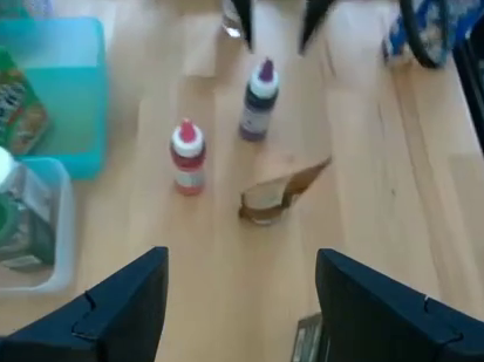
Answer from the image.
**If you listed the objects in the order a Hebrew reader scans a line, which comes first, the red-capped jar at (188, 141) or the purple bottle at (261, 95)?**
The purple bottle

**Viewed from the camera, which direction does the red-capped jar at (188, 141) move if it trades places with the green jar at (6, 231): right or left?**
Left

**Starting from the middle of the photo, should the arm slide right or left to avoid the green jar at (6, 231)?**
Right

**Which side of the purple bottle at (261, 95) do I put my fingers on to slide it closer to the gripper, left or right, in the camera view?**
Right

